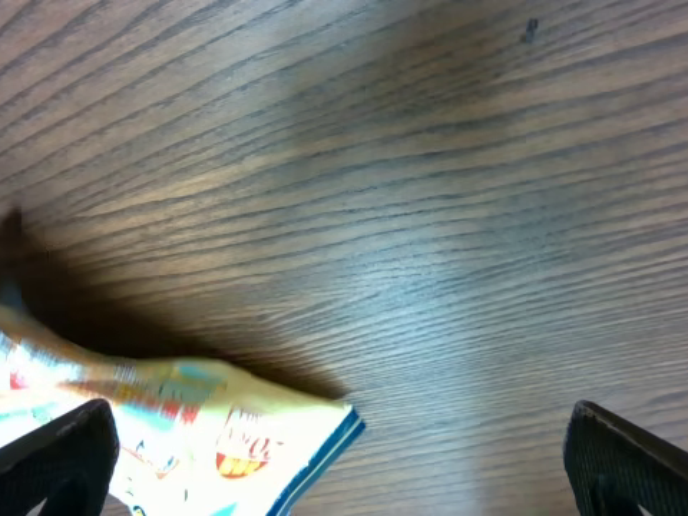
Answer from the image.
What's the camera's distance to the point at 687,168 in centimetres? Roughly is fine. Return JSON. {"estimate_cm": 16}
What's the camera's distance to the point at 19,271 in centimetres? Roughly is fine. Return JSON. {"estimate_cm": 23}
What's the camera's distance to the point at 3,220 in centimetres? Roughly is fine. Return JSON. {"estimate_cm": 21}
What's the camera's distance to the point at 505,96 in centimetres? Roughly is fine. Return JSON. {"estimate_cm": 16}
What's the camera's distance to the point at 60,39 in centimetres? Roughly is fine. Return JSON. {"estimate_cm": 16}
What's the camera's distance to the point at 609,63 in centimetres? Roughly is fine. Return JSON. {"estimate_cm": 15}
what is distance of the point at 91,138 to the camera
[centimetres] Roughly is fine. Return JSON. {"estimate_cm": 18}
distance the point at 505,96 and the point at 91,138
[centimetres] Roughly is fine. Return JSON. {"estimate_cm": 16}
